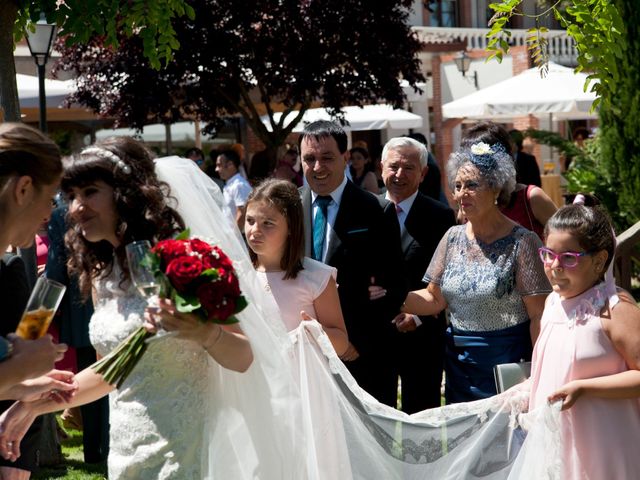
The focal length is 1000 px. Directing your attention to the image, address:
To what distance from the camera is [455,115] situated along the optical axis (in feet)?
60.8

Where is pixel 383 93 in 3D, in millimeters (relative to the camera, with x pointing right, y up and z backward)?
(929, 2144, -14703)

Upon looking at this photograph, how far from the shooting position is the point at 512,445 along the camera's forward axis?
4.38 metres

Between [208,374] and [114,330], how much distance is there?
0.38 metres

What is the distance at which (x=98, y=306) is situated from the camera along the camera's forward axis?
12.6 ft

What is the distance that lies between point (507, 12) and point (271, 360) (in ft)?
10.2

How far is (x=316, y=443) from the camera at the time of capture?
4477 millimetres

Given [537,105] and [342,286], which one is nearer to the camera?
[342,286]

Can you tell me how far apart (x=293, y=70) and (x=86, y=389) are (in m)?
11.1

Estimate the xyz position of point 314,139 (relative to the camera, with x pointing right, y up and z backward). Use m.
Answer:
(-0.03, 0.59, -5.89)

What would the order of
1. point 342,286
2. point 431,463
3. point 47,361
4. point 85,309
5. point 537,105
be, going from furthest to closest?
point 537,105 > point 85,309 > point 342,286 > point 431,463 > point 47,361

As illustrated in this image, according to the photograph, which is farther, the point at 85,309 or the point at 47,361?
the point at 85,309

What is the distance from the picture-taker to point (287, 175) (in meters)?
11.9

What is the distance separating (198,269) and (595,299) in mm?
1763

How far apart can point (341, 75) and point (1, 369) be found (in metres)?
12.0

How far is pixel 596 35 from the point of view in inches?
222

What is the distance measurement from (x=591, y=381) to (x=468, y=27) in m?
31.2

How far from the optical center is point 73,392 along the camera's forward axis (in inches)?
139

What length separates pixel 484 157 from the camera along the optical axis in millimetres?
5219

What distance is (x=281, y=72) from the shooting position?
14.5 meters

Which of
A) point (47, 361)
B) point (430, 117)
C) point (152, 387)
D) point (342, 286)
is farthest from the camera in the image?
point (430, 117)

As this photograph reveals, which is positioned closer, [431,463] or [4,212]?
[4,212]

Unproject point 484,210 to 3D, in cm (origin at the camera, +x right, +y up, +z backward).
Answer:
(83, 15, -506)
